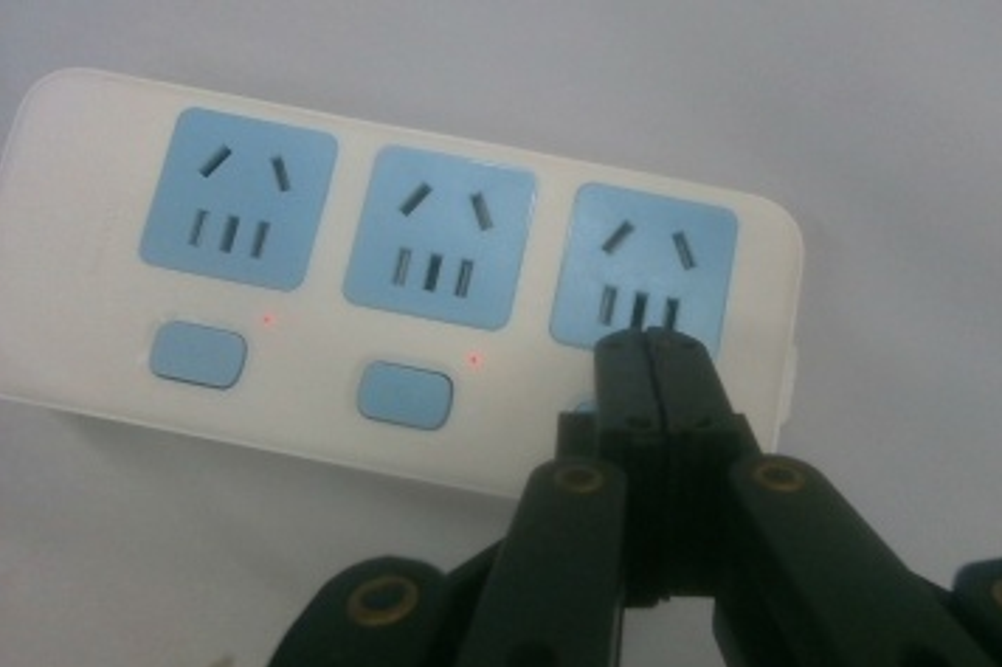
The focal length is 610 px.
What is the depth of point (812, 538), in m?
0.061
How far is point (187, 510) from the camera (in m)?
0.144
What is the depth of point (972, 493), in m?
0.149
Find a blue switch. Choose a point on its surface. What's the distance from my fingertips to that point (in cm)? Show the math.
Where the fingertips would meet: pixel (638, 373), depth ≈ 11.2 cm
Blue switch: pixel (198, 353), depth ≈ 12.0 cm
Forward = object depth - fingertip depth = 12.0 - 11.2 = 0.8 cm
Right of the fingertips ≈ -8.6 cm
Down from the fingertips ≈ -0.3 cm
Straight-line distance = √(forward² + right² + down²) = √(0.8² + (-8.6)² + (-0.3)²) = 8.6 cm
